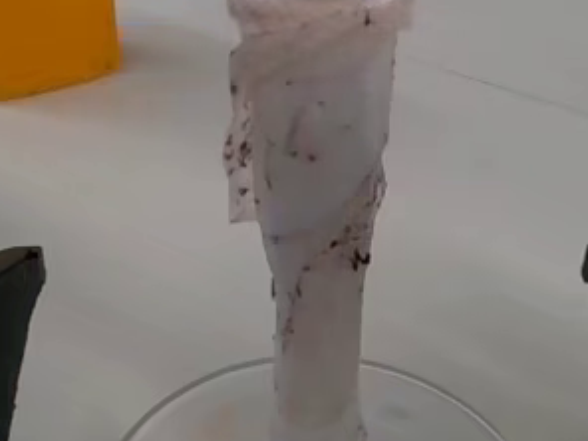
[INFO] depth order point 171,378 vs point 289,273 - farther: point 171,378
[INFO] point 378,153 depth (from camera): 85 mm
[INFO] point 581,144 z-depth: 226 mm
[INFO] point 289,128 distance from viewpoint: 81 mm
[INFO] dist point 289,128 to point 171,378: 77 mm
[INFO] d(point 581,144, point 112,100): 152 mm
[INFO] depth to point 294,372: 97 mm
